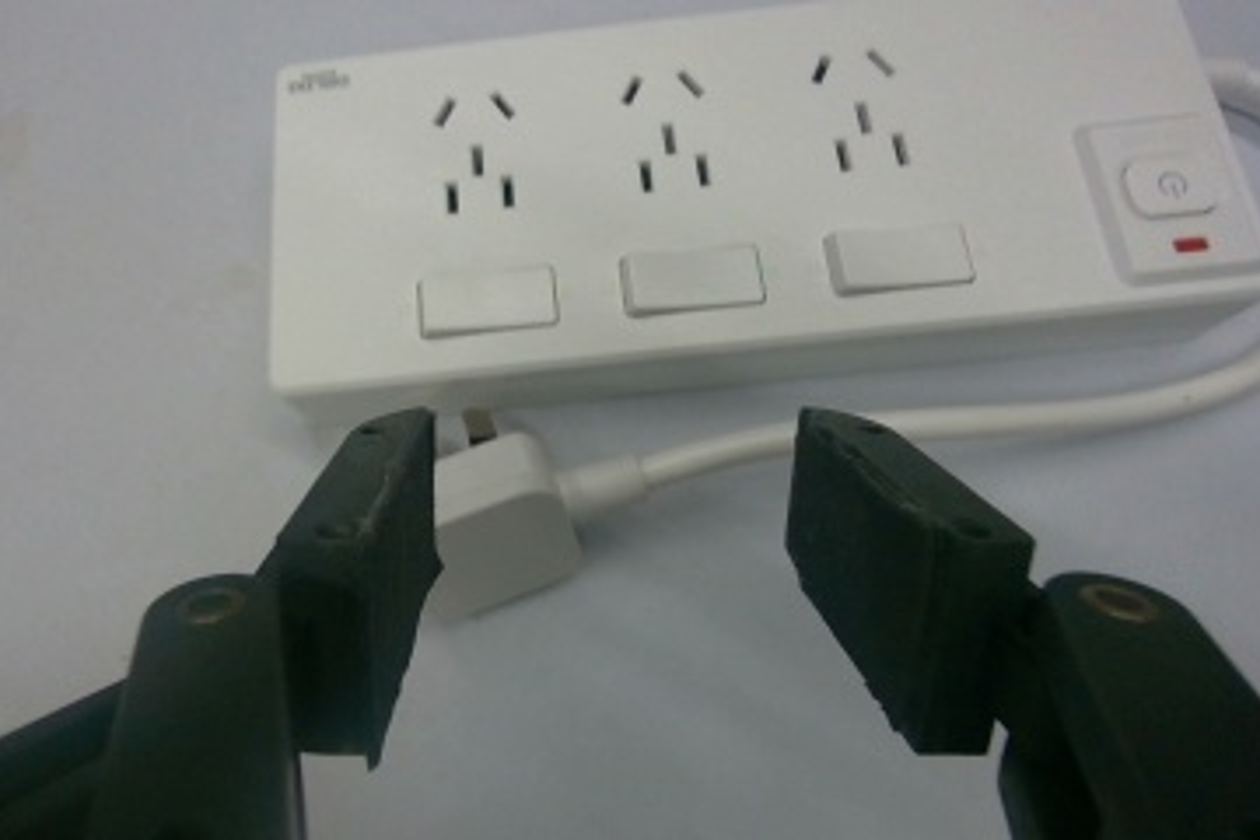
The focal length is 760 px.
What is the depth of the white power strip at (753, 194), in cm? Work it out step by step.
Actual size ≈ 20.6 cm
Opposite edges: (274, 243), (1228, 146)
Size in the image = √((1228 - 274)² + (243 - 146)²) = 959 px
Depth = focal length × actual size / size in the image = 760 × 20.6 / 959 = 16.3 cm
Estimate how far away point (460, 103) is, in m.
0.179
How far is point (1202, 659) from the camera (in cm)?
6.1
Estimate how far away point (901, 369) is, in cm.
17.8
